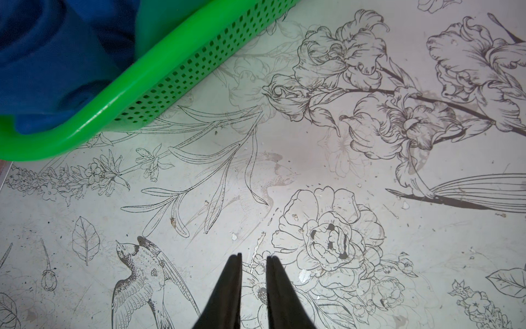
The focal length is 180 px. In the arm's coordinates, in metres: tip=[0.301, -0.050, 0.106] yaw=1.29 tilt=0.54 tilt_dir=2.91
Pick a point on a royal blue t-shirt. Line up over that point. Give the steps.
Royal blue t-shirt: pixel (51, 57)
Where the gripper would land: (258, 219)
Offset right in the image ≈ -0.083 m
Offset up in the image ≈ 0.089 m
Image right, in the arm's axes = (cos(yaw), sin(yaw)) = (cos(1.29), sin(1.29)) = (0.277, 0.961)
Image up, in the arm's axes = (-sin(yaw), cos(yaw)) = (-0.961, 0.277)
Move = offset right * image right + offset up * image up = -0.083 * (0.277, 0.961) + 0.089 * (-0.961, 0.277) = (-0.109, -0.055) m
Goal = tip + move = (0.301, -0.050) + (-0.109, -0.055) = (0.192, -0.105) m
Length of the move = sqrt((-0.109)^2 + (-0.055)^2) = 0.122 m
Lined up before moving (within 0.02 m)? 0.122 >= 0.02, so no
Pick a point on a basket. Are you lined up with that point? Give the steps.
Basket: pixel (114, 114)
Where the gripper would land: (258, 219)
Offset right in the image ≈ -0.086 m
Offset up in the image ≈ 0.079 m
Image right, in the arm's axes = (cos(yaw), sin(yaw)) = (cos(1.29), sin(1.29)) = (0.277, 0.961)
Image up, in the arm's axes = (-sin(yaw), cos(yaw)) = (-0.961, 0.277)
Move = offset right * image right + offset up * image up = -0.086 * (0.277, 0.961) + 0.079 * (-0.961, 0.277) = (-0.100, -0.061) m
Goal = tip + move = (0.301, -0.050) + (-0.100, -0.061) = (0.201, -0.111) m
Length of the move = sqrt((-0.100)^2 + (-0.061)^2) = 0.117 m
Lined up (within 0.02 m)? 0.117 >= 0.02, so no
